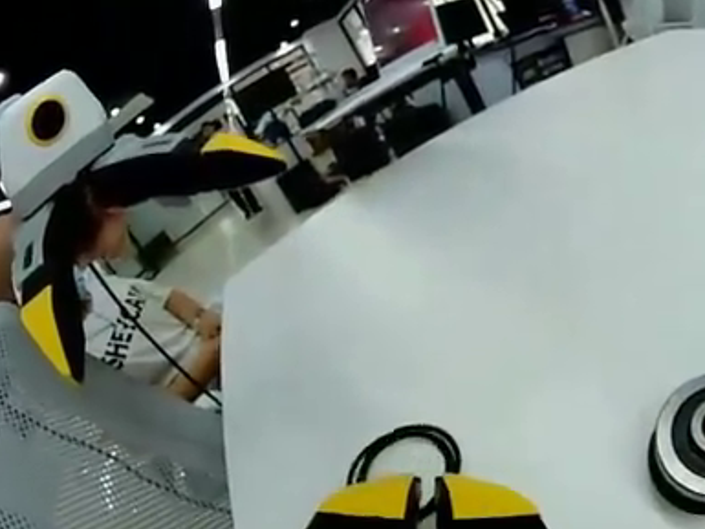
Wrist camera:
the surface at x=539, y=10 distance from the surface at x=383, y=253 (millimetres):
2785
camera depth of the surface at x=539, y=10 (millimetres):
2066
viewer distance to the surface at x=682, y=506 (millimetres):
64
